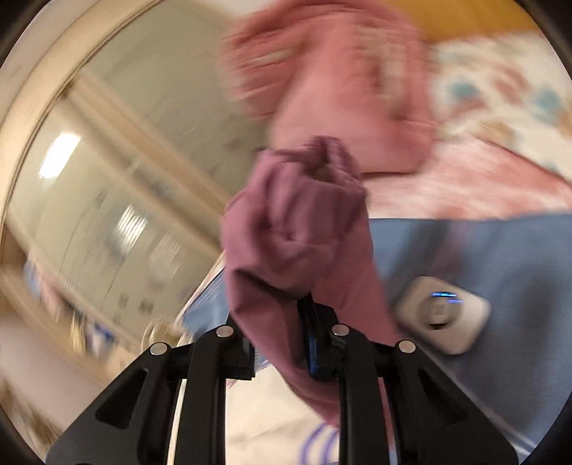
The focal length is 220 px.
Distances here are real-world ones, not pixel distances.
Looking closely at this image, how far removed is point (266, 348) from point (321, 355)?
0.021 metres

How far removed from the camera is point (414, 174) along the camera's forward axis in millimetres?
347

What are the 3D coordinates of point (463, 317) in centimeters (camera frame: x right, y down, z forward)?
(16.6, 7.6, 14.1)

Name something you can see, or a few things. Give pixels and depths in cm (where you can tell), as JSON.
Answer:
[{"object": "rolled pink quilt", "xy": [340, 82], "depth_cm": 31.1}, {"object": "blue sheet", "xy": [501, 258]}, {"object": "bunched mauve cuff", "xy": [296, 228], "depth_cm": 8.7}, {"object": "floral blanket", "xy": [507, 93]}]

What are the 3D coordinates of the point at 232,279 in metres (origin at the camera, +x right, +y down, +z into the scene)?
(-0.019, 0.017, 0.080)

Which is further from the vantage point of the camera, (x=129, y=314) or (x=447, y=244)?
(x=129, y=314)

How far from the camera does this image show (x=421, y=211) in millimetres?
288

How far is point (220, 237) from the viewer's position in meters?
1.048

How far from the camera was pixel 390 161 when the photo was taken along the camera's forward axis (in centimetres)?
33.5

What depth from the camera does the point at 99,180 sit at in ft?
2.559

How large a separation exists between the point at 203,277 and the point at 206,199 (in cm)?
38.4

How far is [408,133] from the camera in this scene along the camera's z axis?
29.4 centimetres

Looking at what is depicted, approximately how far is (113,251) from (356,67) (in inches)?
47.28

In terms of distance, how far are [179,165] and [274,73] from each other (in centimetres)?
66.9

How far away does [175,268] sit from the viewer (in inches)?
38.99

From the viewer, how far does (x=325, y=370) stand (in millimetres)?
65

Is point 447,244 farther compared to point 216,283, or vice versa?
point 216,283

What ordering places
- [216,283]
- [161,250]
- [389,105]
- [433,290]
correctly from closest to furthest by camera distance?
[433,290] < [389,105] < [216,283] < [161,250]
